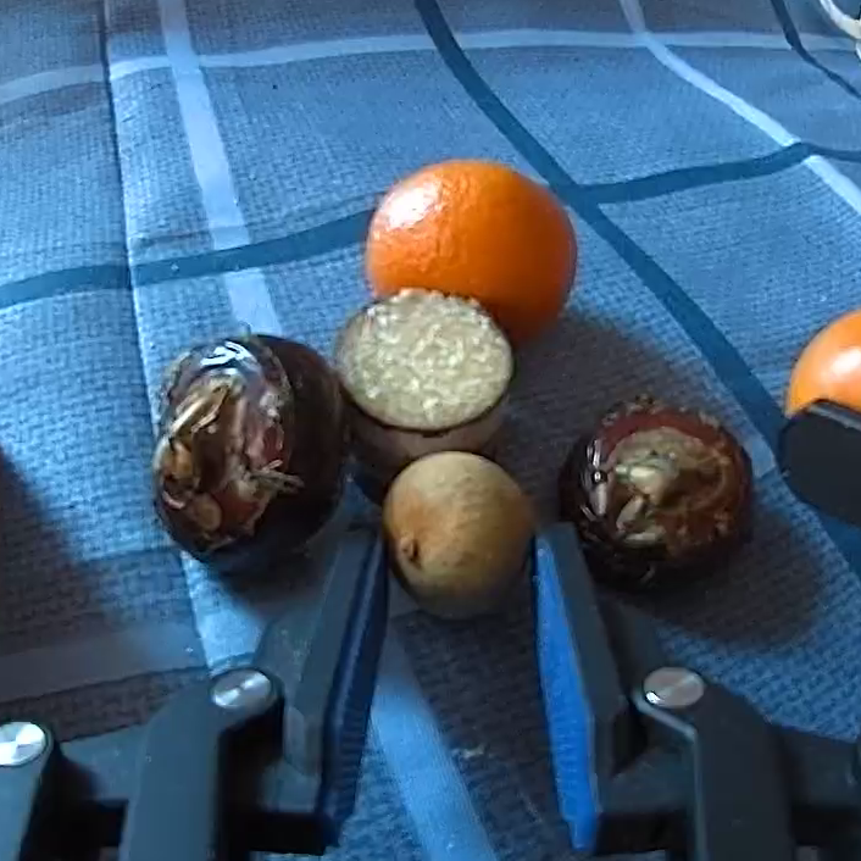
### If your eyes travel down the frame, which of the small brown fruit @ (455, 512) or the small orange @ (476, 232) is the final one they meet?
The small brown fruit

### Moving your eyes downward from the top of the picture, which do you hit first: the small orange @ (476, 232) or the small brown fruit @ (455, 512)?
The small orange

